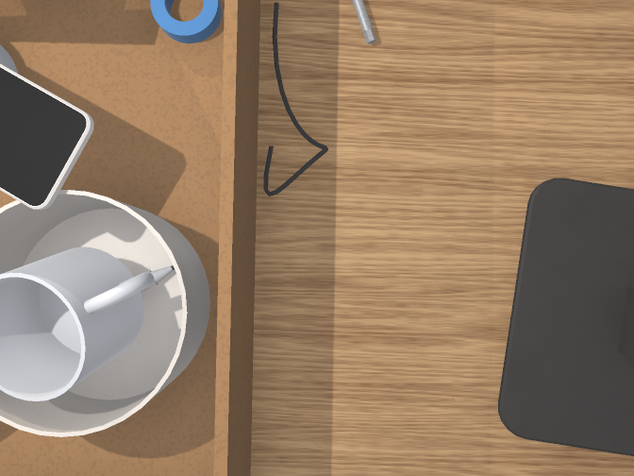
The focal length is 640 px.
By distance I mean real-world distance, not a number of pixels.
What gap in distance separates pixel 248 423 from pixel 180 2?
1.173ft

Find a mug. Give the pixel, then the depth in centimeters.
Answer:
(43, 331), 51.7 centimeters

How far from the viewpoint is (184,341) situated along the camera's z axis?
0.451 m

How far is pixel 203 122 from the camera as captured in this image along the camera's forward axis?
1.795 ft

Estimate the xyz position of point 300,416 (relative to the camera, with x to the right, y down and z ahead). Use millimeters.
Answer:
(-14, 149, 539)

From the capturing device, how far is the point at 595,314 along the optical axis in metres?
0.524

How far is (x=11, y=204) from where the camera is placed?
1.486 feet

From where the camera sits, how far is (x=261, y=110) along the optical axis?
1.801 ft

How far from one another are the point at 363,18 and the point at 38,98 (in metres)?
0.262

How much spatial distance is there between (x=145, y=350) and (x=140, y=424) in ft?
0.203

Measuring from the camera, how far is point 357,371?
539 mm

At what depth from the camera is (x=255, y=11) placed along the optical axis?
519 mm

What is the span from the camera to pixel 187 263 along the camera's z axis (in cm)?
48.2

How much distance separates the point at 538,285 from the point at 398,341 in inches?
4.93

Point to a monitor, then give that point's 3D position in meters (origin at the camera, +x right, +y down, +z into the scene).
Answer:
(615, 320), at (0.249, 0.069, 0.524)

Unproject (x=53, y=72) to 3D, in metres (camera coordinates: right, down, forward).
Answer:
(-0.223, -0.140, 0.552)
